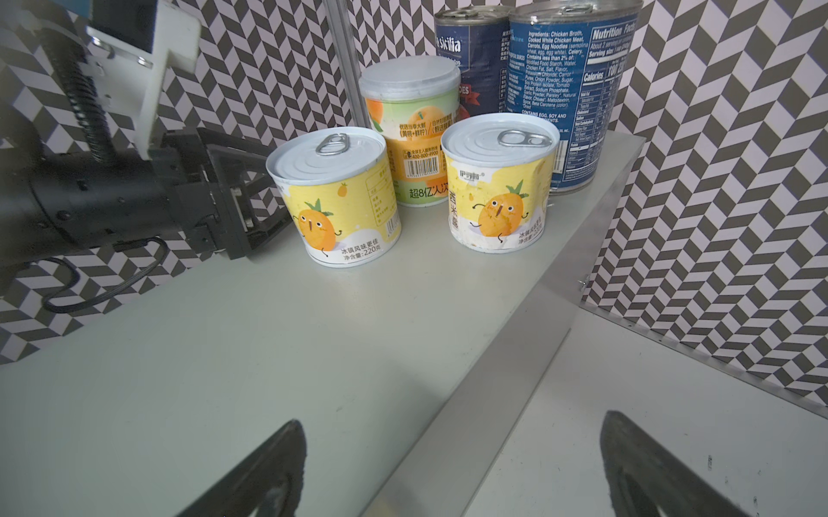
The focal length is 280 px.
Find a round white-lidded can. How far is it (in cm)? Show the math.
Position in the image: (498, 147)
Endpoints: (500, 113), (500, 253)
Size in the image = 253 - 113 = 140 px
Physical size ≈ 9.6 cm
Depth = focal length × physical size / size in the image = 280 × 9.6 / 140 = 19.2 cm
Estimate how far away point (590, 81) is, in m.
0.191
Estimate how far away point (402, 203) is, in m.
0.253
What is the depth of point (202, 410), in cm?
14.4
